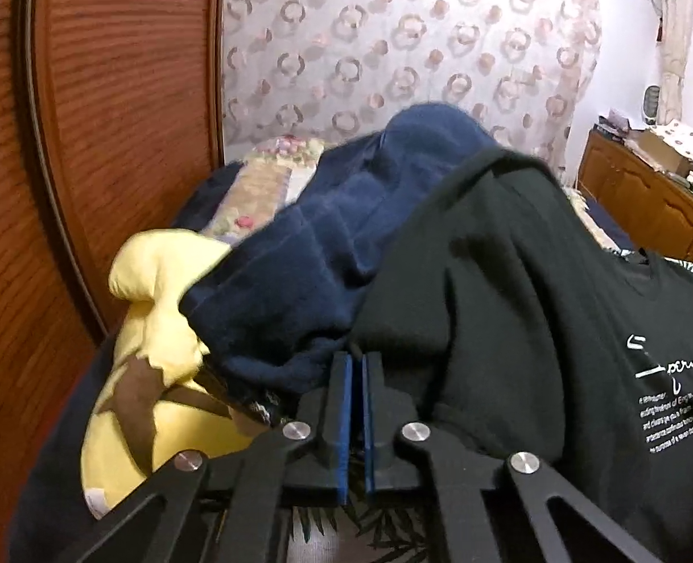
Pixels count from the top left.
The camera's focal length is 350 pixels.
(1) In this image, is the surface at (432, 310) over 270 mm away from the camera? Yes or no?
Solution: No.
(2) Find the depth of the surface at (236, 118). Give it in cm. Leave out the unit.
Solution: 181.7
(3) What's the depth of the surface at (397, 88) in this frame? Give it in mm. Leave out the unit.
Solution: 1680
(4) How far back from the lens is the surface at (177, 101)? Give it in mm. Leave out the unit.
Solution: 731
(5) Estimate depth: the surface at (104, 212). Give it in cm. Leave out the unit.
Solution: 53.3
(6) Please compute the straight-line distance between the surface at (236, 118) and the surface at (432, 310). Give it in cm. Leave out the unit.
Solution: 205.5
